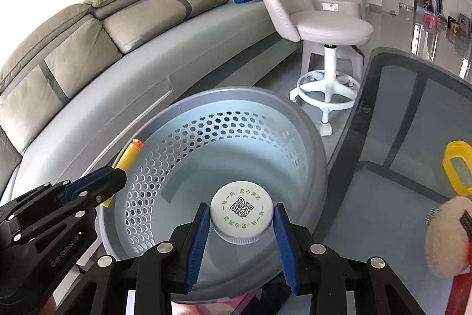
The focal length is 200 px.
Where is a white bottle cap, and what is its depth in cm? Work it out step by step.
Pixel: (240, 206)
Edges: (241, 181), (241, 244)
Size in pixels = 244 - 181 = 63 px
True size: about 3.8 cm
Distance = focal length * true size / size in pixels = 200 * 3.8 / 63 = 12.1 cm
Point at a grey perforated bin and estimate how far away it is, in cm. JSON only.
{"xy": [215, 138], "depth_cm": 33.0}
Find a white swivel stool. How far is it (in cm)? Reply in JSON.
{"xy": [305, 19], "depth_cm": 55.2}
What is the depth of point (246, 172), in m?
0.361
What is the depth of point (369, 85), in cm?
25.5
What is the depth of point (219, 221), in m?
0.114
